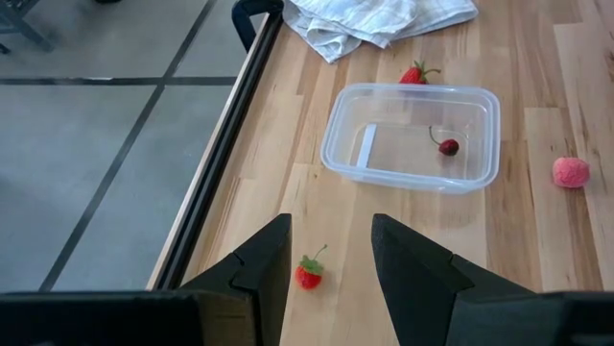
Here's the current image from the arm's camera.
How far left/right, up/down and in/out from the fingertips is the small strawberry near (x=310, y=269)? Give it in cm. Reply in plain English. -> 1.0 cm left, 14.4 cm down and 17.2 cm forward from the fingertips.
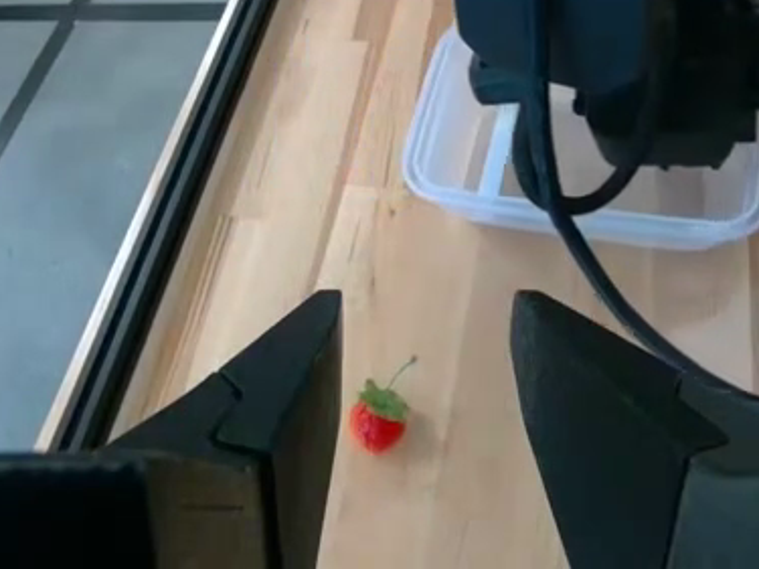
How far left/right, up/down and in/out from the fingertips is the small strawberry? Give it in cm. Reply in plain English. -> 1.0 cm left, 14.5 cm down and 17.1 cm forward from the fingertips.
